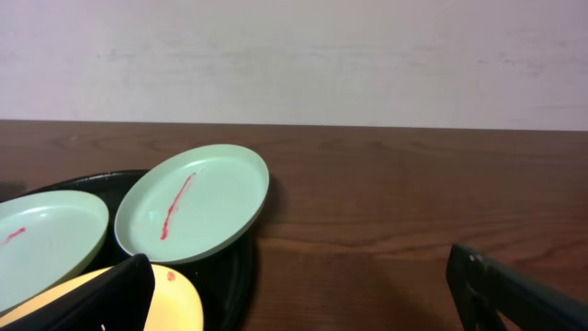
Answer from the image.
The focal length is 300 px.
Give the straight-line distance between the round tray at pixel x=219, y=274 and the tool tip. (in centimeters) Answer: approximately 22.4 cm
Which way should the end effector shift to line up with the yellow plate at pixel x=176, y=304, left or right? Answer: left
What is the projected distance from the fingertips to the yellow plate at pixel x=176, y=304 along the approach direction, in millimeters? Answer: approximately 106 mm
